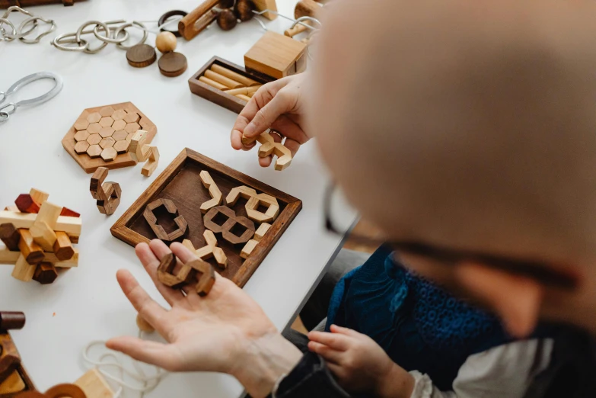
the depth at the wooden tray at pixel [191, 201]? ~67.1 centimetres
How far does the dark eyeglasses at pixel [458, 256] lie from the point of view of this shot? ~39.6 centimetres
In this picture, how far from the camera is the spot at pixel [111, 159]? ~68.7 centimetres
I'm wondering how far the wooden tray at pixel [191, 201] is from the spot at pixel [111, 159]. ~9.9 centimetres
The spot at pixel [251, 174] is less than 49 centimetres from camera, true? no
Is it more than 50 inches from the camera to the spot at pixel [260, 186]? no
